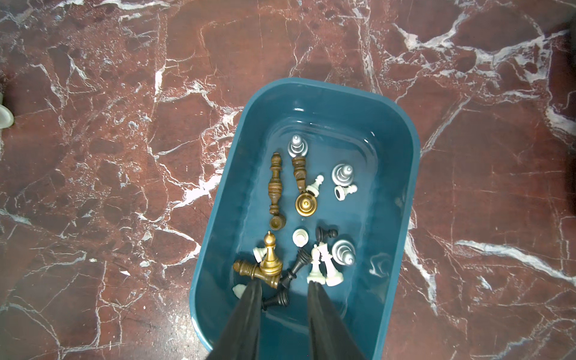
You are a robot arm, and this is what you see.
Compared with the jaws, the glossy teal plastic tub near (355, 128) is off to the right.
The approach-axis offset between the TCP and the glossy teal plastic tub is 17.7cm.
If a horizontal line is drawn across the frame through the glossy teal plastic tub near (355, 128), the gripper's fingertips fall below it.
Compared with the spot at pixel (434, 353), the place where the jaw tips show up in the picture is higher.
